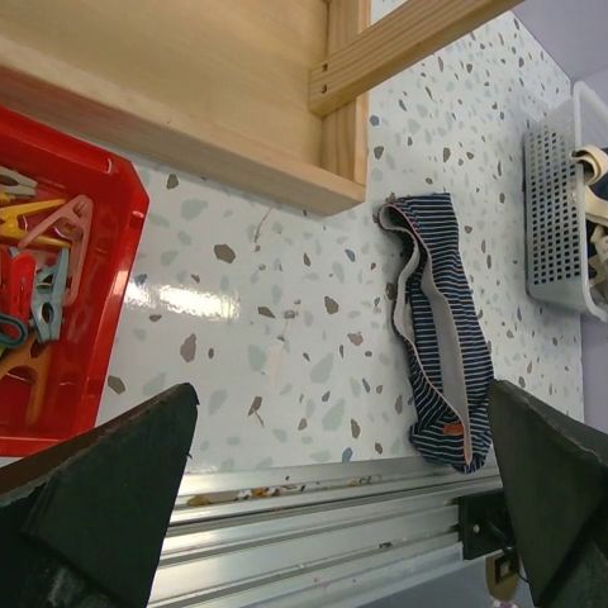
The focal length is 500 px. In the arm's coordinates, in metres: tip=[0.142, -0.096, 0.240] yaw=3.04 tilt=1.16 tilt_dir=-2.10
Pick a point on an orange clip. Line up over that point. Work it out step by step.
Orange clip: at (37, 364)
Going straight down, the gripper lands at: (96, 382)
Gap right in the image: about -0.036 m
Gap up in the image: about 0.009 m
Image right, in the arm's axes = (cos(yaw), sin(yaw)) = (cos(3.04), sin(3.04)) = (-0.995, 0.101)
Image up, in the arm's axes = (-sin(yaw), cos(yaw)) = (-0.101, -0.995)
Move = gap right * image right + gap up * image up = -0.036 * (-0.995, 0.101) + 0.009 * (-0.101, -0.995) = (0.035, -0.013) m
Target = tip + move = (0.142, -0.096) + (0.035, -0.013) = (0.177, -0.109) m
Length of the move = sqrt(0.035^2 + (-0.013)^2) = 0.037 m
Lined up to begin with (within 0.02 m)? 0.037 >= 0.02, so no
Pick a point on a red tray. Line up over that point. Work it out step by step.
Red tray: at (71, 167)
Going straight down, the gripper lands at: (96, 382)
Gap right in the image: about -0.033 m
Gap up in the image: about 0.122 m
Image right, in the arm's axes = (cos(yaw), sin(yaw)) = (cos(3.04), sin(3.04)) = (-0.995, 0.101)
Image up, in the arm's axes = (-sin(yaw), cos(yaw)) = (-0.101, -0.995)
Move = gap right * image right + gap up * image up = -0.033 * (-0.995, 0.101) + 0.122 * (-0.101, -0.995) = (0.021, -0.125) m
Target = tip + move = (0.142, -0.096) + (0.021, -0.125) = (0.163, -0.221) m
Length of the move = sqrt(0.021^2 + (-0.125)^2) = 0.127 m
Lined up to begin with (within 0.02 m)? 0.127 >= 0.02, so no
